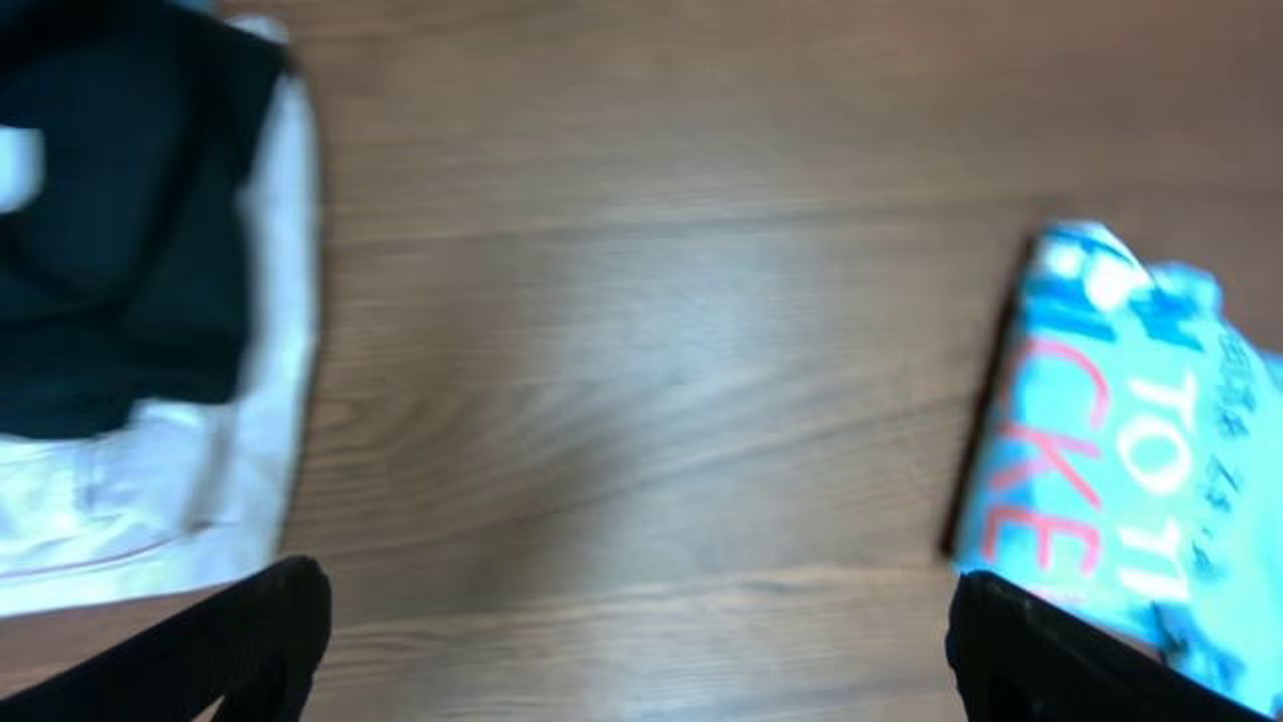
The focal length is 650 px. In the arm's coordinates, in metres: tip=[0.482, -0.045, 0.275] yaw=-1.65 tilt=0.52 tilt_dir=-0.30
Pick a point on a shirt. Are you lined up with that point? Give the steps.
Shirt: pixel (1123, 482)
Where the gripper would land: (581, 447)
Offset right in the picture ≈ 0.303 m
Offset up in the picture ≈ -0.018 m
Picture right, in the arm's axes = (cos(yaw), sin(yaw)) = (cos(-1.65), sin(-1.65)) = (-0.079, -0.997)
Picture up, in the arm's axes = (-sin(yaw), cos(yaw)) = (0.997, -0.079)
Move = offset right * picture right + offset up * picture up = 0.303 * (-0.079, -0.997) + (-0.018) * (0.997, -0.079) = (-0.042, -0.301) m
Goal = tip + move = (0.482, -0.045) + (-0.042, -0.301) = (0.440, -0.346) m
Length of the move = sqrt((-0.042)^2 + (-0.301)^2) = 0.304 m
Lined up (within 0.02 m)? 0.304 >= 0.02, so no
